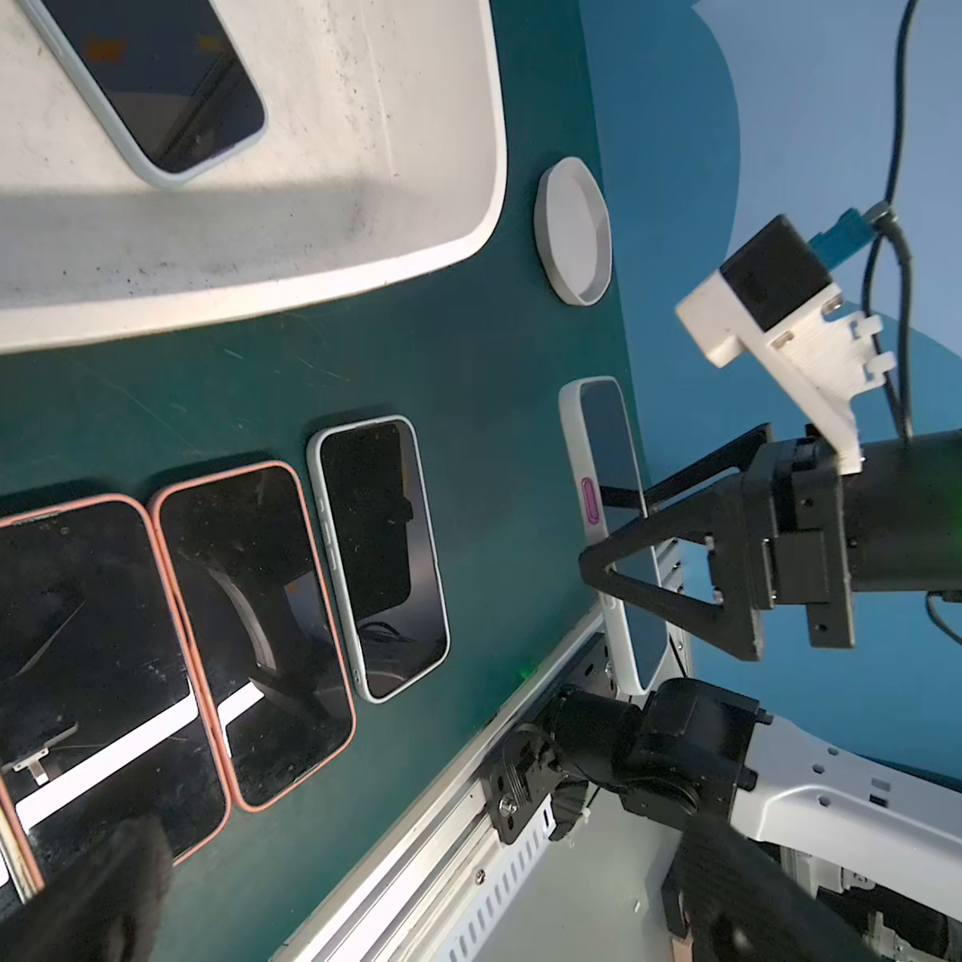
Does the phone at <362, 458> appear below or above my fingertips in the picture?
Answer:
above
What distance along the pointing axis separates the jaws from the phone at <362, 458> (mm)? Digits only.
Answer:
222
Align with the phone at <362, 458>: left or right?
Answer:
left
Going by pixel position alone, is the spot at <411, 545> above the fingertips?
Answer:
yes
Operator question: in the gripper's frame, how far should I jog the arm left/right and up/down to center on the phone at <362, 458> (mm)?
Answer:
36 to the left, 25 down
